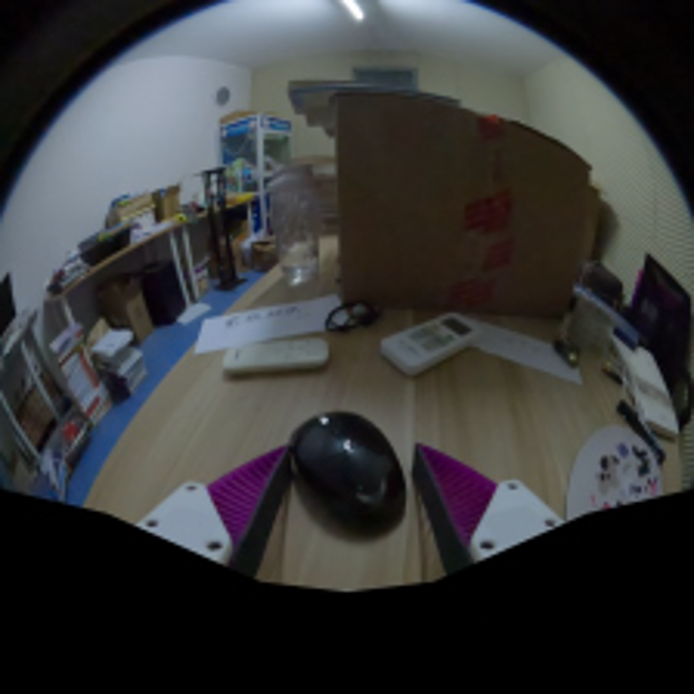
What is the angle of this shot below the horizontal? 36°.
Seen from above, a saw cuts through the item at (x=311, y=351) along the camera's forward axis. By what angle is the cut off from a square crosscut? 7°.
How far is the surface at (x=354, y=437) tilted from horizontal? 9°.
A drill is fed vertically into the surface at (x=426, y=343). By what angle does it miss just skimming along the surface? 89°.
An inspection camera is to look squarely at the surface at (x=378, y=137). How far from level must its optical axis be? 1°.
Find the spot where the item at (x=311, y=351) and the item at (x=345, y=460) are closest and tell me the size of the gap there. 10.0 cm.
